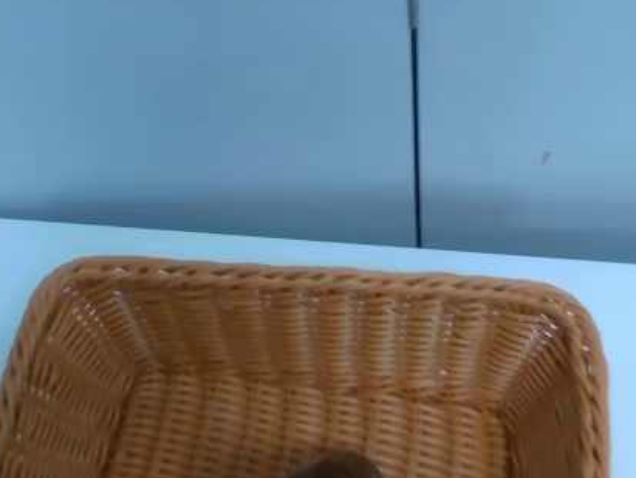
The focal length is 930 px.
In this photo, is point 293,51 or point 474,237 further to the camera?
point 474,237

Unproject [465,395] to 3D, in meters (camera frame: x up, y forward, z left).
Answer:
(-0.085, 0.512, -0.080)

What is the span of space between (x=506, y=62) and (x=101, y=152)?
9.89 inches

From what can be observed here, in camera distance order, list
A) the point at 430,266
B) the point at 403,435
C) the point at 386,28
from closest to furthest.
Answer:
the point at 386,28 < the point at 403,435 < the point at 430,266

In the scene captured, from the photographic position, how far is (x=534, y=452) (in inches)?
18.70

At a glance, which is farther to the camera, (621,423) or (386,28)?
(621,423)

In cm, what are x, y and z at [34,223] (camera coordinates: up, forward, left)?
(1.0, 62.2, 18.9)

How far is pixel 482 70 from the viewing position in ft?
1.52

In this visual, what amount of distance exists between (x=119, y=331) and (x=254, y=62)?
0.558 feet

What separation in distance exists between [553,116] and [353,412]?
0.634 feet

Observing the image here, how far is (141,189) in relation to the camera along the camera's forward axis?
60.1 cm

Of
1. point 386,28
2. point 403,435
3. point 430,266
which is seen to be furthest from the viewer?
point 430,266

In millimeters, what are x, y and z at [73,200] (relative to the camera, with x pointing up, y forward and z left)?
(26, 622, 163)

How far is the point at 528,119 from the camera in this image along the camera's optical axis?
1.634 ft

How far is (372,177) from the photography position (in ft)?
1.85

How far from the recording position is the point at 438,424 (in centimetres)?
51.1

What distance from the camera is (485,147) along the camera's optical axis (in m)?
0.52

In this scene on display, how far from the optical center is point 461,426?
50.9 cm

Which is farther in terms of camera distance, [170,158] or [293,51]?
[170,158]

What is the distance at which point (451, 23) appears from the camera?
437 mm

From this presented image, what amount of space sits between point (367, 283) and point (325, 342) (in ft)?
0.17

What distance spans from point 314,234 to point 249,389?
13.7 centimetres

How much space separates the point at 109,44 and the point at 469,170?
0.22 meters
